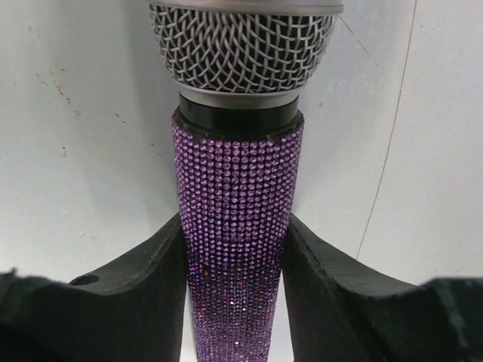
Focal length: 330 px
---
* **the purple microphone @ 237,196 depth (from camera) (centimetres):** 10
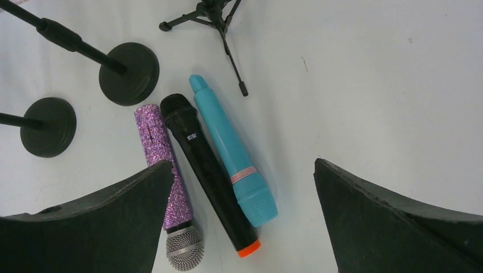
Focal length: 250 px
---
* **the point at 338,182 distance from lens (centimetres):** 11
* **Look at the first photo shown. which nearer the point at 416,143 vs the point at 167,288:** point at 167,288
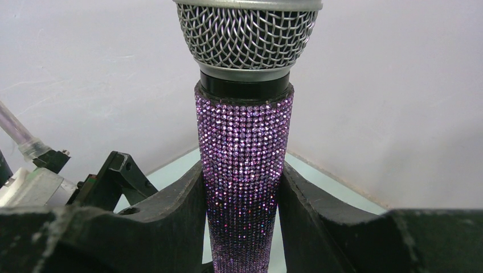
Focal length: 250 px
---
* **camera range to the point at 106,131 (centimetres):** 65
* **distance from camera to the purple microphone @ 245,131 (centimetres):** 9
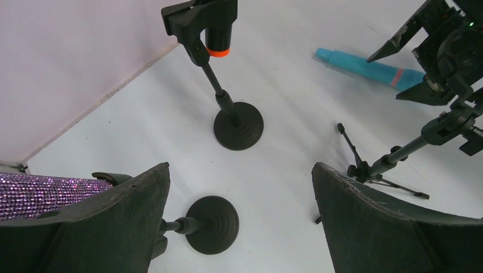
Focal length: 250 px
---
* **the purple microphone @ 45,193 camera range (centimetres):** 16
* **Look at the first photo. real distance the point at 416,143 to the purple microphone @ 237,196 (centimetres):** 8
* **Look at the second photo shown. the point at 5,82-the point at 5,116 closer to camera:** point at 5,116
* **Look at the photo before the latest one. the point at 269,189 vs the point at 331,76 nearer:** point at 269,189
